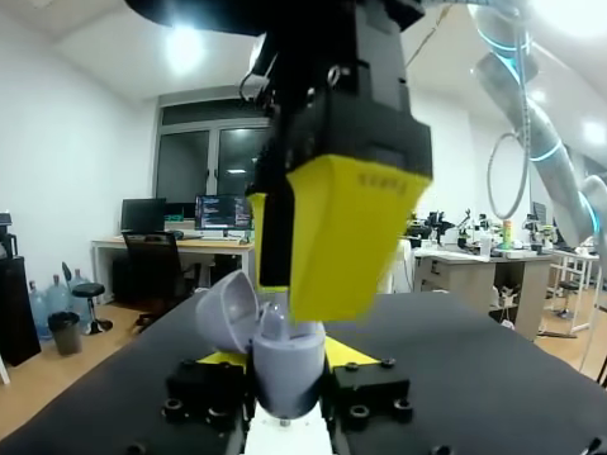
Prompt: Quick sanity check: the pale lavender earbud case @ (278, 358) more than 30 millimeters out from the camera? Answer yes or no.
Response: yes

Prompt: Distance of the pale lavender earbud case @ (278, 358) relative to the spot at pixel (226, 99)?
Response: 346.5 centimeters

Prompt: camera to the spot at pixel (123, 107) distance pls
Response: 244.7 centimeters

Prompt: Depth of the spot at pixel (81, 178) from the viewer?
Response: 193.2 centimeters

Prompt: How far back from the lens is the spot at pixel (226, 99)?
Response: 296.9 centimeters

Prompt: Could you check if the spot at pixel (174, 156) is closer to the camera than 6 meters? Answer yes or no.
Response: yes

